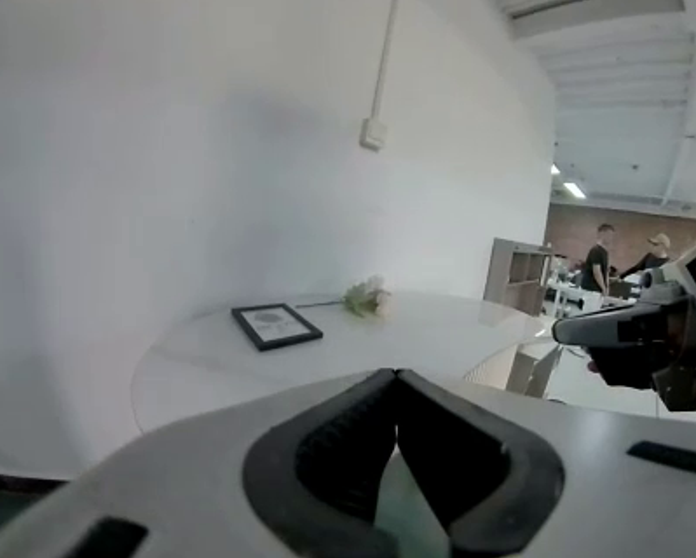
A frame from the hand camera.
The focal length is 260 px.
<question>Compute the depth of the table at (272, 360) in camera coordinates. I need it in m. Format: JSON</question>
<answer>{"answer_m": 0.517}</answer>
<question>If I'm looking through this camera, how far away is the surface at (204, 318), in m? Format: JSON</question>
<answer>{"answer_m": 0.642}</answer>
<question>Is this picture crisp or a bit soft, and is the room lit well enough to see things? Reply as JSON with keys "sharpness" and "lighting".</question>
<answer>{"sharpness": "a bit soft", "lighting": "bright enough to see things"}</answer>
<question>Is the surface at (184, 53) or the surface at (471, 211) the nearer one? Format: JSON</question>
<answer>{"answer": "surface at (184, 53)"}</answer>
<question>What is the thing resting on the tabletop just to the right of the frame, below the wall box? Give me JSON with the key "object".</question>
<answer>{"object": "a pale flower with a long stem"}</answer>
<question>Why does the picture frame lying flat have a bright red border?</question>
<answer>Its border is black, not red.</answer>
